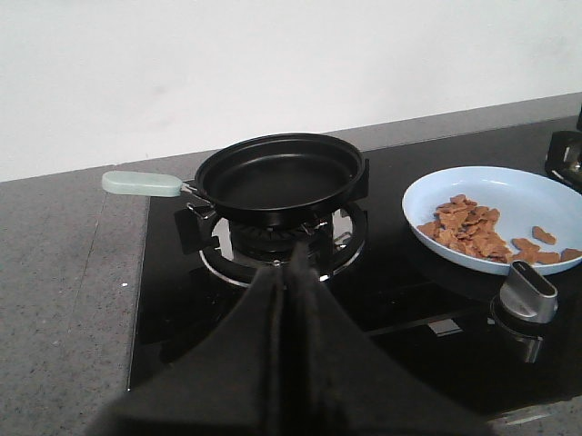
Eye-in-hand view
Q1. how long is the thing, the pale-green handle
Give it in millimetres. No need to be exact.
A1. The maximum extent of the pale-green handle is roughly 62 mm.

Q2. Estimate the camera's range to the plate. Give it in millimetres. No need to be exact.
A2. The distance from the camera to the plate comes out to 490 mm.

